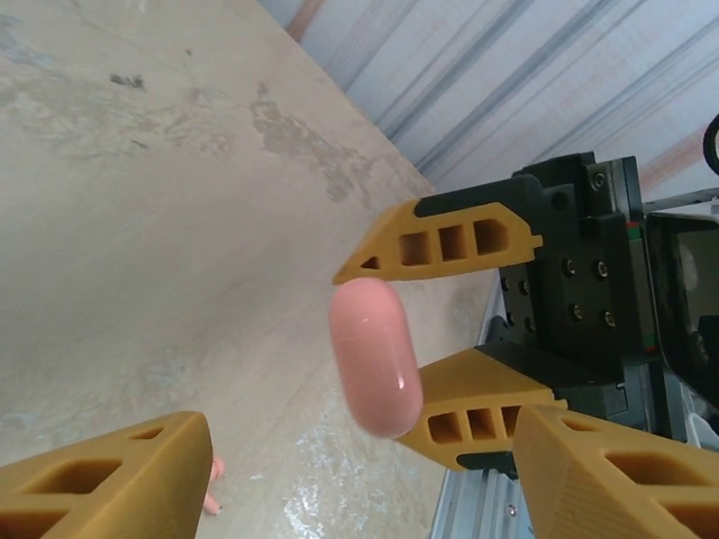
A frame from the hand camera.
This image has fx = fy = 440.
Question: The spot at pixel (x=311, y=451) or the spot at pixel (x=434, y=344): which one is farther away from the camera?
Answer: The spot at pixel (x=434, y=344)

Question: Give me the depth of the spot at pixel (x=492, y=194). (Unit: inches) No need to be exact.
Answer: Around 5 in

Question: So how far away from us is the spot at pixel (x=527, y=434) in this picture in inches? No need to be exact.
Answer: Around 3 in

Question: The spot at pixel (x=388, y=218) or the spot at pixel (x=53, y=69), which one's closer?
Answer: The spot at pixel (x=388, y=218)

